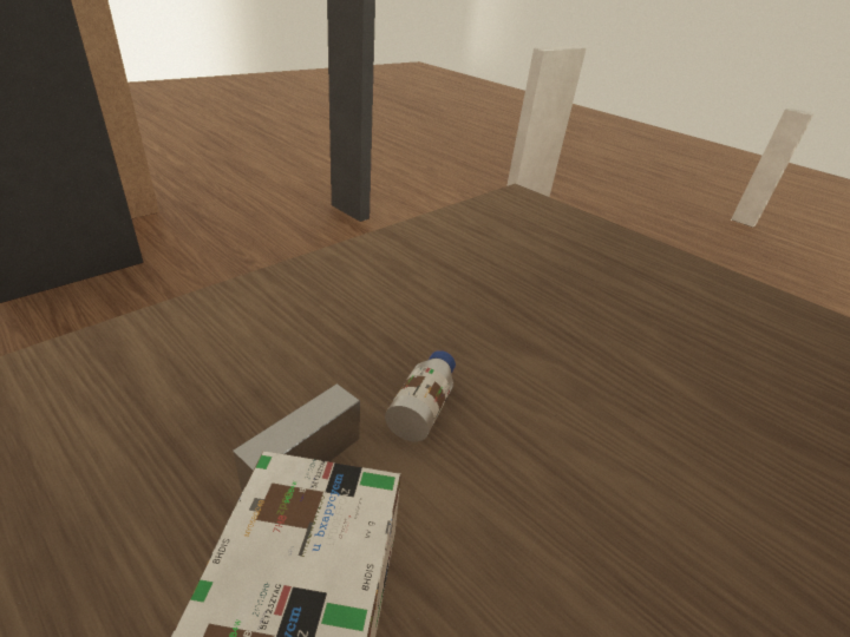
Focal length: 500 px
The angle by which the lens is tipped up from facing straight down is 54°.
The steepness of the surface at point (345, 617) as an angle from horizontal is 0°.
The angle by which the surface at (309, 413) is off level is 0°.
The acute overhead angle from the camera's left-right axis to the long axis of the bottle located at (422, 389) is 68°.
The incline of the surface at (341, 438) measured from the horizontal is 90°.
